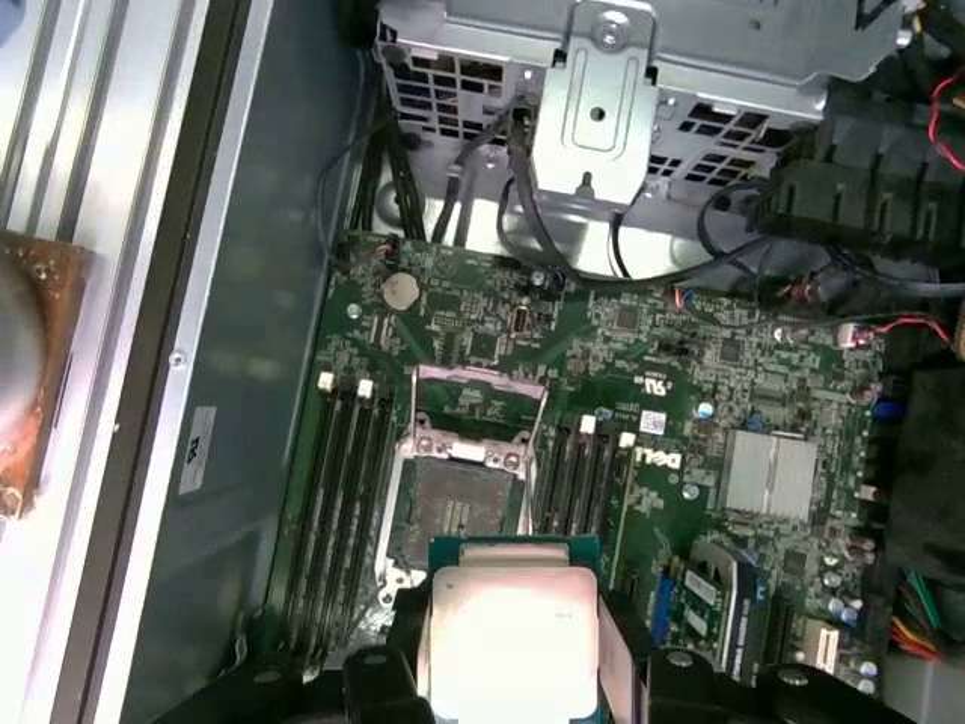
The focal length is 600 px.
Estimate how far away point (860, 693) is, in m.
0.096
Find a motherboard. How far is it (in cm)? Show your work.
Location: (487, 398)
Edges: (298, 438), (872, 538)
Apparent size = √((872 − 298)² + (538 − 438)²) = 583 px
True size ≈ 30.9 cm
Distance = focal length × true size ÷ apparent size = 600 × 30.9 ÷ 583 = 31.8 cm
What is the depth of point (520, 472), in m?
0.316
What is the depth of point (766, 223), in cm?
27.1
